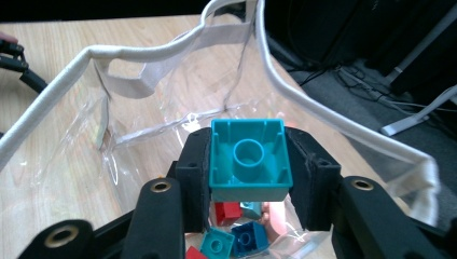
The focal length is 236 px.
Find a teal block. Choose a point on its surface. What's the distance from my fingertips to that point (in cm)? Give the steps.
Where the fingertips would meet: pixel (246, 143), depth: about 11.2 cm
Teal block: pixel (249, 153), depth: about 9.7 cm
Ahead = object depth - fingertip depth = 9.7 - 11.2 = -1.5 cm
Right of the fingertips: about 0.0 cm
Down from the fingertips: about 0.3 cm
Straight-line distance = sqrt(ahead^2 + right^2 + down^2) = sqrt((-1.5)^2 + 0.0^2 + 0.3^2) = 1.5 cm
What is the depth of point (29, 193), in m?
0.26
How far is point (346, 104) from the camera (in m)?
1.56
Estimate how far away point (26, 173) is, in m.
0.27
